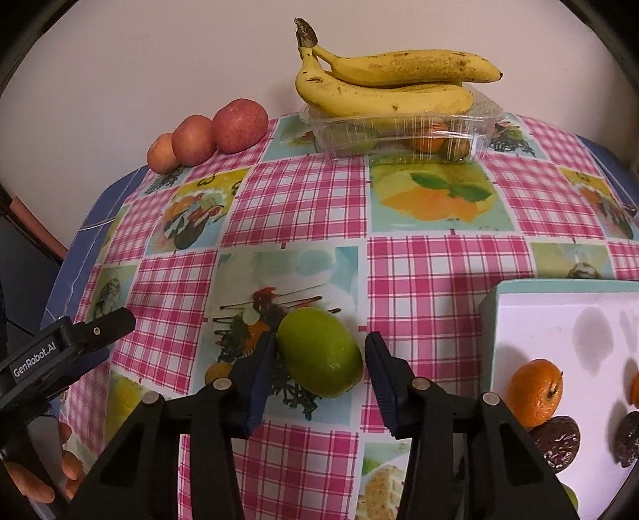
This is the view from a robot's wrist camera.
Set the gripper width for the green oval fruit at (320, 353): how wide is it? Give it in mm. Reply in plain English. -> A grasp on the green oval fruit at (320, 353) requires a jaw opening of about 36 millimeters.
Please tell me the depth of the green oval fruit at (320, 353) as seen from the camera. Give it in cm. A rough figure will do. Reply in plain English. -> The green oval fruit at (320, 353) appears at a camera distance of 11 centimeters.
